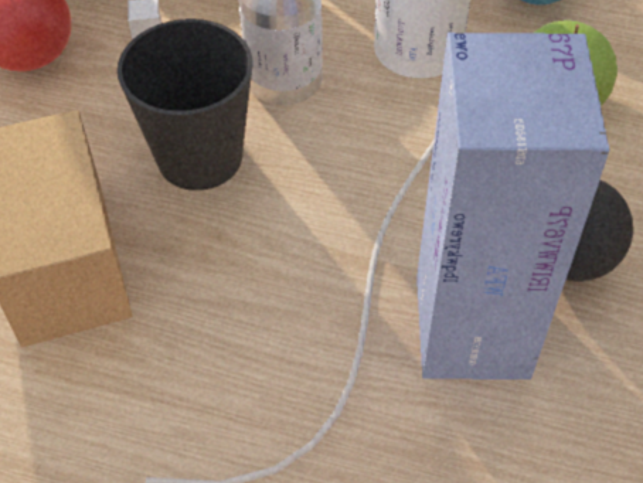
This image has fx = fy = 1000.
> I need to know if the cube at (143, 14) is closer than 100 cm to the camera. Return JSON.
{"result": true}
> The point at (595, 203) and the box at (504, 199): which is further from the camera? Return JSON.
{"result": "point at (595, 203)"}
> i need the depth for the point at (506, 309)
Give it in centimeters. Round it. Return JSON.
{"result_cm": 53}
> Depth estimate for the point at (305, 446), please. Give it in centimeters. Round it. Return JSON.
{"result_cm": 57}
